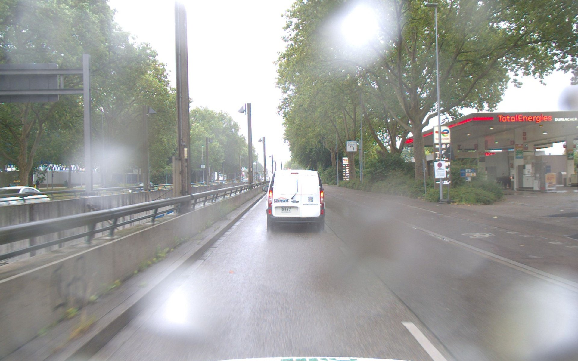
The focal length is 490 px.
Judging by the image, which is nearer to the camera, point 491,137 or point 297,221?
point 297,221

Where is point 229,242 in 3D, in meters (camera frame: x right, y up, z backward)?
(-1.58, -1.53, -12.06)

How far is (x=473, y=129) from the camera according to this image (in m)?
41.0

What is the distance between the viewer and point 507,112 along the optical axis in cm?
3649

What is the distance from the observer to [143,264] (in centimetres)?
748

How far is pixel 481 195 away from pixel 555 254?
1536 centimetres

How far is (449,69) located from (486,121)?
5.32 metres

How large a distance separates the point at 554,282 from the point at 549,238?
16.0 feet

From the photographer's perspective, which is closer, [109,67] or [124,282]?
[124,282]

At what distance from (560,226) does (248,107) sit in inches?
1014

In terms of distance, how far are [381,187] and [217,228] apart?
95.9ft

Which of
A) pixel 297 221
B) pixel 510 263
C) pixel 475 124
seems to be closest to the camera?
pixel 510 263

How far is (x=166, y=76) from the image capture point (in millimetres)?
67892

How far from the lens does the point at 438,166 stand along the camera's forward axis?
25.8m

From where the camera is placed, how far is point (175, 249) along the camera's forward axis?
32.1 ft

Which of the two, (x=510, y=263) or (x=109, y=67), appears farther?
(x=109, y=67)

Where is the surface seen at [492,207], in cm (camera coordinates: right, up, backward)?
(898, -130, -2197)

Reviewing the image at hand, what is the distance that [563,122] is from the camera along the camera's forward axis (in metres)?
36.4

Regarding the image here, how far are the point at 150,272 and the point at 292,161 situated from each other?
6.71 meters

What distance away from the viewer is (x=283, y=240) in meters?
13.5

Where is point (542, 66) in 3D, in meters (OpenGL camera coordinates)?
(16.95, 7.21, -33.15)

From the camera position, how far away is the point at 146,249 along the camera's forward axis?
24.8 ft

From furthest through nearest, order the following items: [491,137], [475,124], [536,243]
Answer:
1. [491,137]
2. [475,124]
3. [536,243]
